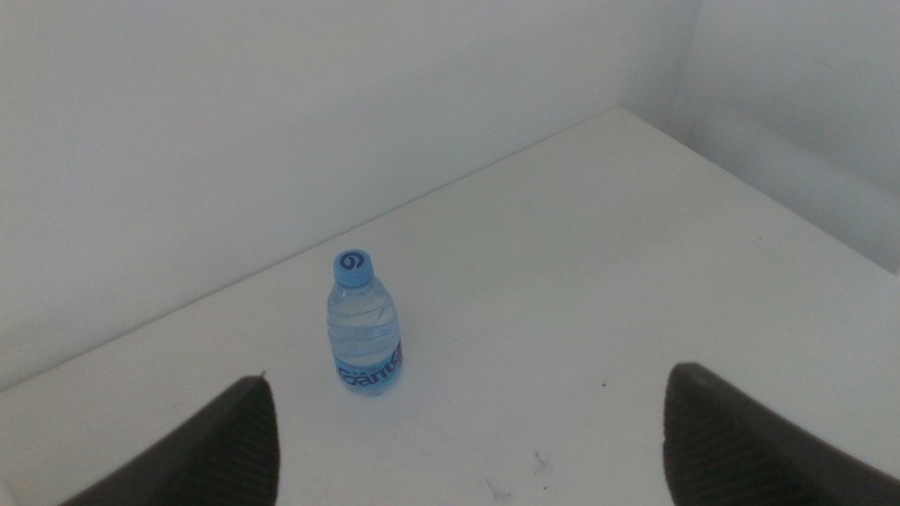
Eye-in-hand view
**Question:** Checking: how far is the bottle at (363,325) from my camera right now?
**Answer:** Estimated at 21.0 inches.

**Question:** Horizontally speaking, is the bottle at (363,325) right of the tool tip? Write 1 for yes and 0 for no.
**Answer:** 0

